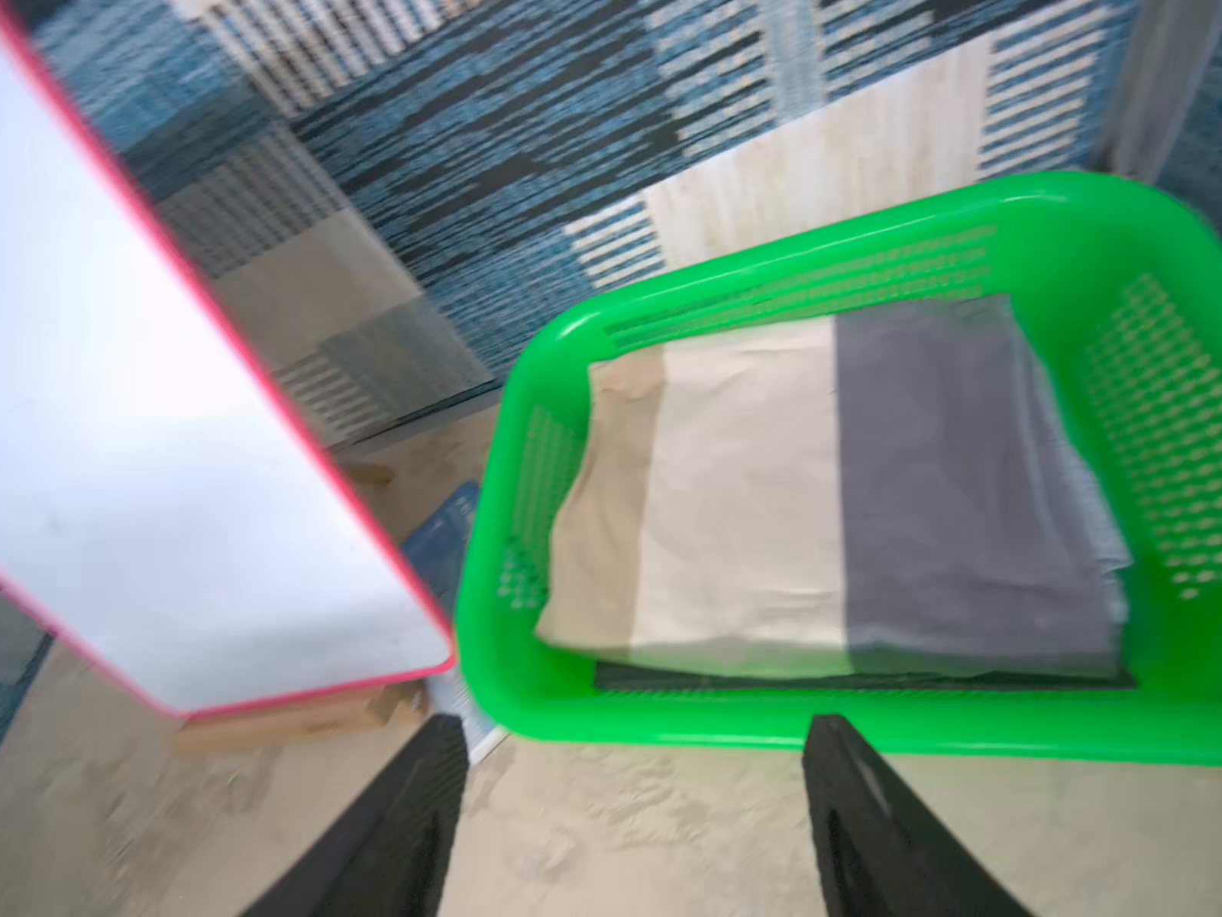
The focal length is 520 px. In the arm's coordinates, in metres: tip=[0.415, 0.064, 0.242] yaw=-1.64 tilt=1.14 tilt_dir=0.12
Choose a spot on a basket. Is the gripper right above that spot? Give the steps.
Basket: at (1220, 441)
Spot straight below the gripper: (797, 824)
Offset right in the picture ≈ 0.203 m
Offset up in the picture ≈ 0.118 m
Picture right, in the arm's axes = (cos(yaw), sin(yaw)) = (cos(-1.64), sin(-1.64)) = (-0.069, -0.998)
Picture up, in the arm's axes = (-sin(yaw), cos(yaw)) = (0.998, -0.069)
Move = offset right × picture right + offset up × picture up = 0.203 × (-0.069, -0.998) + 0.118 × (0.998, -0.069) = (0.104, -0.211) m
Target = tip + move = (0.415, 0.064) + (0.104, -0.211) = (0.519, -0.147) m
Length of the move = √(0.104² + (-0.211)²) = 0.235 m
Lined up (within 0.02 m)? 0.235 ≥ 0.02, so no
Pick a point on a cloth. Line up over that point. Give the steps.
Cloth: at (834, 504)
Spot straight below the gripper: (797, 824)
Offset right in the picture ≈ 0.050 m
Offset up in the picture ≈ 0.131 m
Picture right, in the arm's axes = (cos(yaw), sin(yaw)) = (cos(-1.64), sin(-1.64)) = (-0.069, -0.998)
Picture up, in the arm's axes = (-sin(yaw), cos(yaw)) = (0.998, -0.069)
Move = offset right × picture right + offset up × picture up = 0.050 × (-0.069, -0.998) + 0.131 × (0.998, -0.069) = (0.127, -0.059) m
Target = tip + move = (0.415, 0.064) + (0.127, -0.059) = (0.542, 0.005) m
Length of the move = √(0.127² + (-0.059)²) = 0.140 m
Lined up already (within 0.02 m)? 0.140 ≥ 0.02, so no
